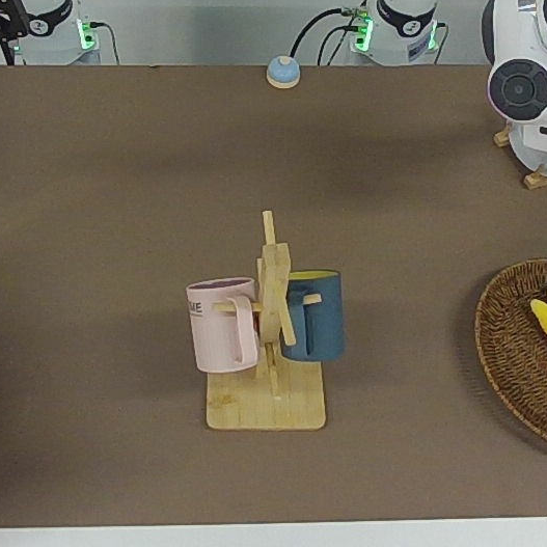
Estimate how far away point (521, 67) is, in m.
0.713
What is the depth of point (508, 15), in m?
0.745
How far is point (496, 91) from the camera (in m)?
0.739
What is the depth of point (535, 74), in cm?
70.7
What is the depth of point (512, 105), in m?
0.732
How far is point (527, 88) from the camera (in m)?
0.715
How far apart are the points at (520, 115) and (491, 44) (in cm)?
10.2
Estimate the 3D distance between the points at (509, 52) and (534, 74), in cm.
4.1
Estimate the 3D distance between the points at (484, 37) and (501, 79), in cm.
8.1
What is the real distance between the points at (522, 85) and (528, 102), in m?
0.020
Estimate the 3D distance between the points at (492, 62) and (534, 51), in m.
0.069
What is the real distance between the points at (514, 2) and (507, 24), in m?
0.026
